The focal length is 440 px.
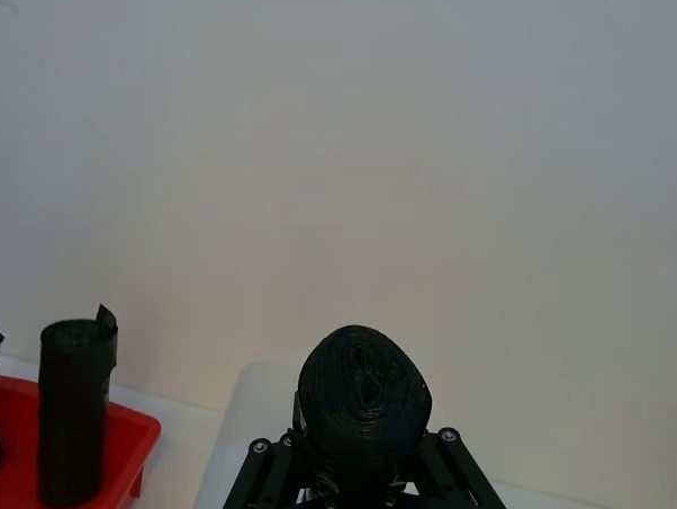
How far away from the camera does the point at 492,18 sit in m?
0.326

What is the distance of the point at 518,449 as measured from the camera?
19.39 inches

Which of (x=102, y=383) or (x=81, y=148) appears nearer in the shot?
(x=102, y=383)

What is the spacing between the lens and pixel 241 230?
406 mm

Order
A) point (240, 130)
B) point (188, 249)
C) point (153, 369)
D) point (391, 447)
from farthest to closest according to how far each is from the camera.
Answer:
point (153, 369) > point (188, 249) > point (240, 130) > point (391, 447)

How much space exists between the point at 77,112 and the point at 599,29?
41.9 cm

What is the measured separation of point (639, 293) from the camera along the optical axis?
16.04 inches

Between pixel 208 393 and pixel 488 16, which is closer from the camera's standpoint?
pixel 488 16

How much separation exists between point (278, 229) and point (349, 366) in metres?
0.288

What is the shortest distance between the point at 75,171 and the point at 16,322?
191 mm

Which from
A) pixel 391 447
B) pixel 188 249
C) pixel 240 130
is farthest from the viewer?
pixel 188 249

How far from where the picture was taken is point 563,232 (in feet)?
1.274

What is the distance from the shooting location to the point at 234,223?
1.325ft

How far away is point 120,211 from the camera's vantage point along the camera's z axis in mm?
405

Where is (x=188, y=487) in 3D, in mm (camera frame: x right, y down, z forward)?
(-139, 215, 405)

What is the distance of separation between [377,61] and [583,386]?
0.380 metres

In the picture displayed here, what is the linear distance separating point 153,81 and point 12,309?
0.941ft

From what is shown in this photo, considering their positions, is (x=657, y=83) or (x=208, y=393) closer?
(x=657, y=83)

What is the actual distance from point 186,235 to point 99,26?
7.09 inches

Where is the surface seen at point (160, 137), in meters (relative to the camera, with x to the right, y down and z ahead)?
(-0.152, -0.099, 0.377)

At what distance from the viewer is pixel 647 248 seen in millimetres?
389

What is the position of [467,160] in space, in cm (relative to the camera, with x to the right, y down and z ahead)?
(10.7, -7.8, 36.9)

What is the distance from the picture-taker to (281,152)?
0.376 meters
